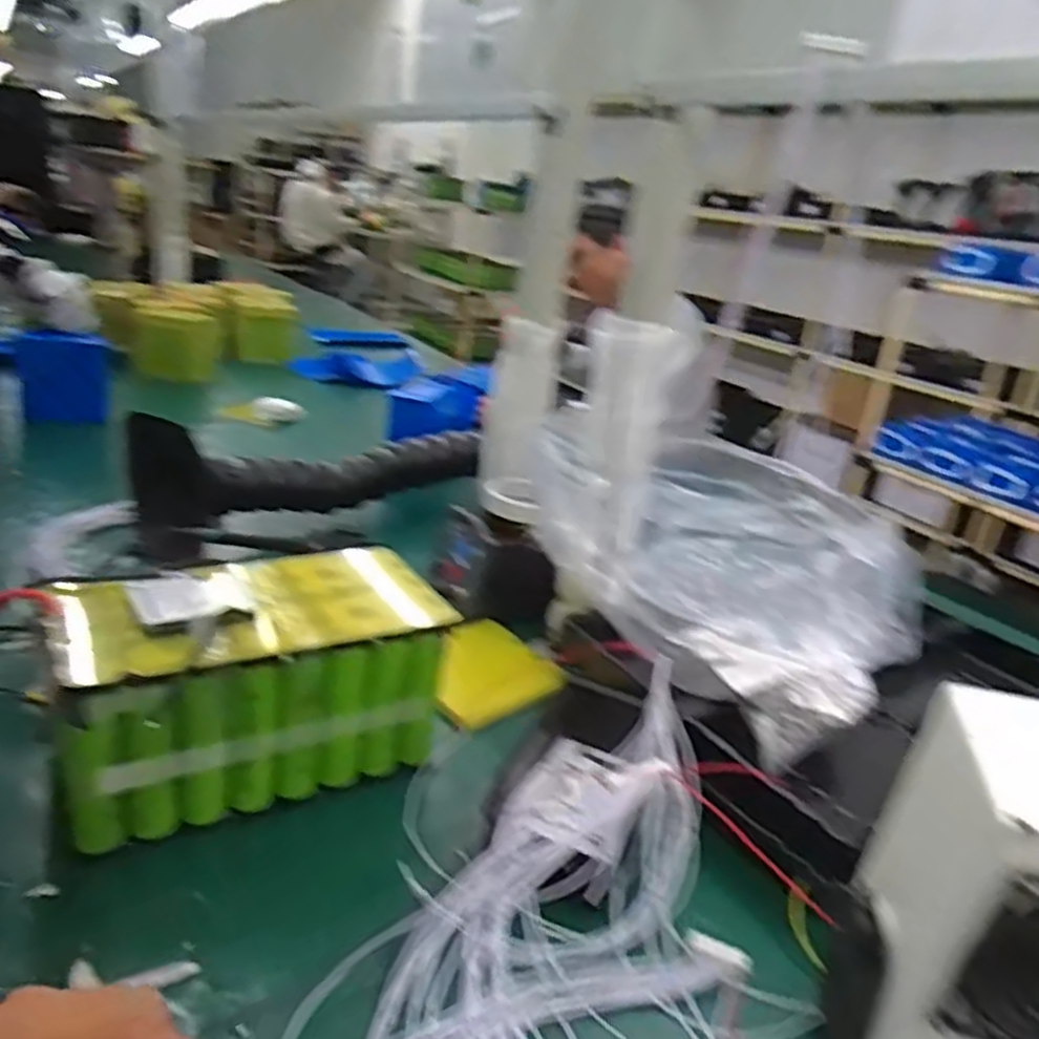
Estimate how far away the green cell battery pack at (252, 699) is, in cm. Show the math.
Edges: (52, 669), (461, 618)
Physical size ≈ 32.1 cm
Size in the image = √((461 − 52)² + (669 − 618)²) = 412 px
Focal length ≈ 830 px
Distance = focal length × physical size / size in the image = 830 × 32.1 / 412 = 64.7 cm
